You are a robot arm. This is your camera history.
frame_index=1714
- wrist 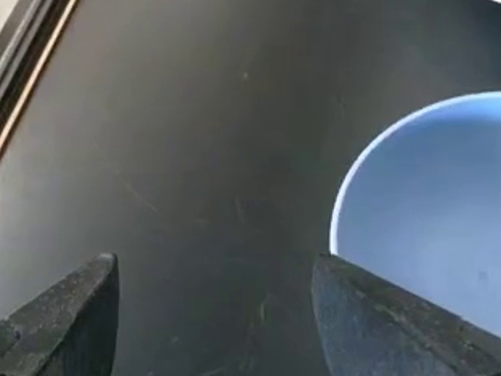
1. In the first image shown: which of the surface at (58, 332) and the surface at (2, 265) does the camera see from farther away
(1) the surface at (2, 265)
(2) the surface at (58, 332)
1
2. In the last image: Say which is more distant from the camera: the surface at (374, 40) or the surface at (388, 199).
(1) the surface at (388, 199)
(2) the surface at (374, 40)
2
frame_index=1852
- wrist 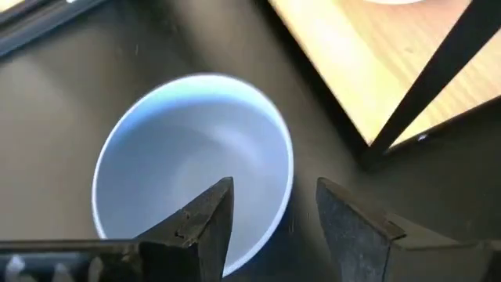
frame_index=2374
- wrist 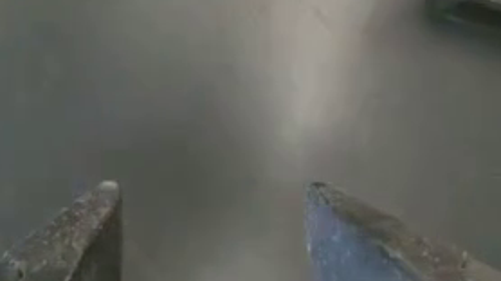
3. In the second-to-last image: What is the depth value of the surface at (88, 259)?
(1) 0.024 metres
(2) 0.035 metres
2
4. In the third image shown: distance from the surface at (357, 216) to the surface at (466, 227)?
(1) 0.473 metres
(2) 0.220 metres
2
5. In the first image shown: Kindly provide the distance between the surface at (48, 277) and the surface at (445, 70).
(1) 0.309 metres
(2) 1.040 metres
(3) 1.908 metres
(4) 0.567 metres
1
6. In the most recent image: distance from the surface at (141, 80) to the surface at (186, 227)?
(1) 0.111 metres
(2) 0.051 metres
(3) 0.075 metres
3
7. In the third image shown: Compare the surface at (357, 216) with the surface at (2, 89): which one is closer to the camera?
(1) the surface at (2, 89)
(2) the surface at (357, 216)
2
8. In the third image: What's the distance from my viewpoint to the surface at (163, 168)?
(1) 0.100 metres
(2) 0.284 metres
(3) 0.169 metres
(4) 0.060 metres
2
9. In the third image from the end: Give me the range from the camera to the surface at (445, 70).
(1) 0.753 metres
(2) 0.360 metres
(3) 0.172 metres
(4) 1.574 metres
2
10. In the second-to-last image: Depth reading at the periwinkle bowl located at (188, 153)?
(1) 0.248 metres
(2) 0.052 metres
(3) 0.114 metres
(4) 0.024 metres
1
